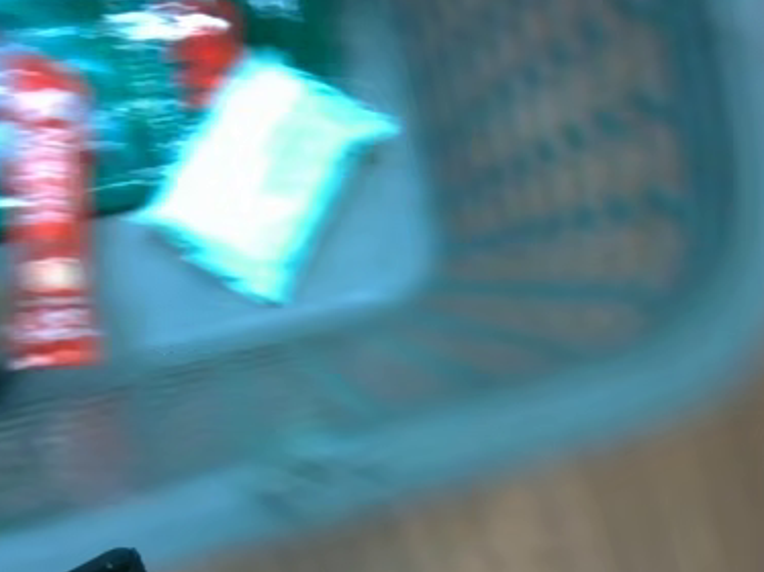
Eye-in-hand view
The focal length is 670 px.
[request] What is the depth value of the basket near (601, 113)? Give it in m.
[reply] About 0.26 m
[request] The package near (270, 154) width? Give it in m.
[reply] About 0.08 m
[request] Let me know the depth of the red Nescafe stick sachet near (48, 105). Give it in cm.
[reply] About 33 cm
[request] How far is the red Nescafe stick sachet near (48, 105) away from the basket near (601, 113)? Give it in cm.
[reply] About 27 cm
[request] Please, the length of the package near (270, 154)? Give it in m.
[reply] About 0.12 m
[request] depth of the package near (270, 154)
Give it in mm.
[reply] About 360 mm
